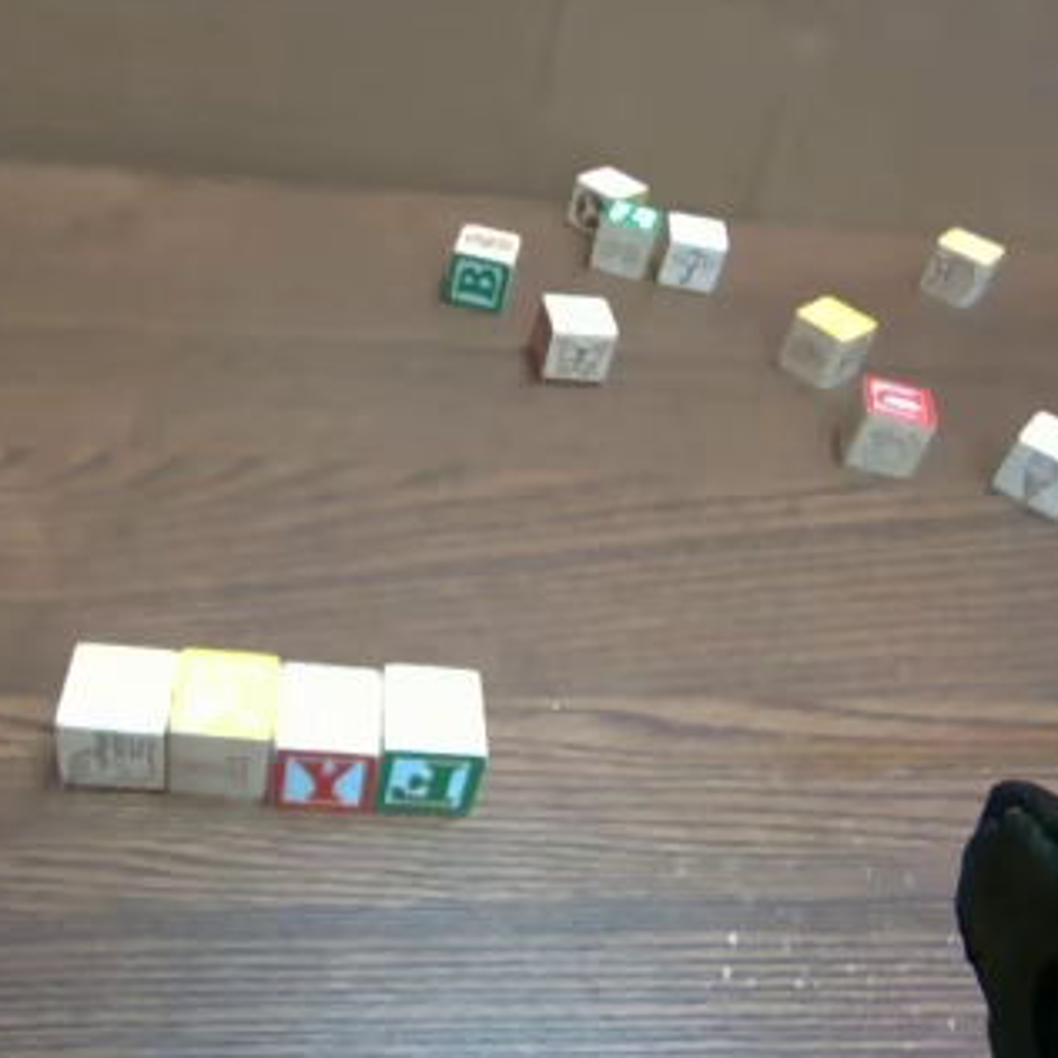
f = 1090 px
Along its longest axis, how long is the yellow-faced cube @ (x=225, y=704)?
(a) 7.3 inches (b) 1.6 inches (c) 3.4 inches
b
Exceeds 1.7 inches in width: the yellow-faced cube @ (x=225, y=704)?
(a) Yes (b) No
b
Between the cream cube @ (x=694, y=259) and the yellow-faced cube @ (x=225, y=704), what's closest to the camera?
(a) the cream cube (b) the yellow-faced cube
b
